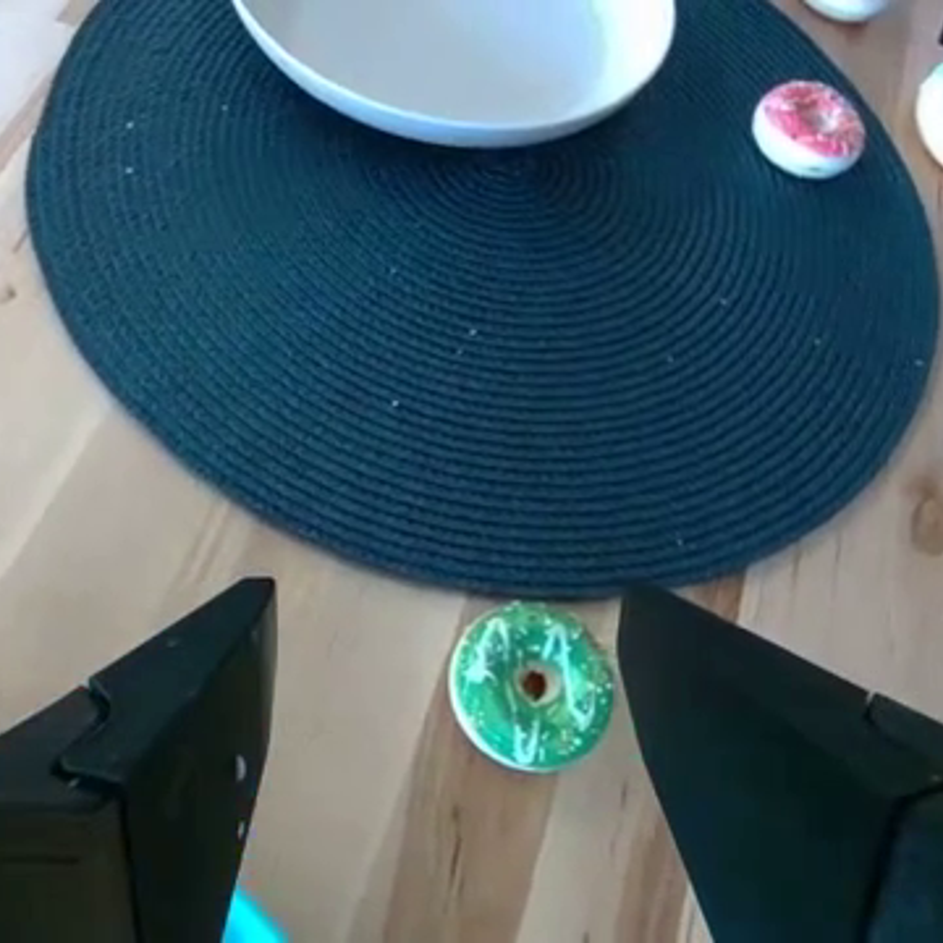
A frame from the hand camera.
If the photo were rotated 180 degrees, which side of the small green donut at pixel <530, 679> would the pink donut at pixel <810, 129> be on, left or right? left
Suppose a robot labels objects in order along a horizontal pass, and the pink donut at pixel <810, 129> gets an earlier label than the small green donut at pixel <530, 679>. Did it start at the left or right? right
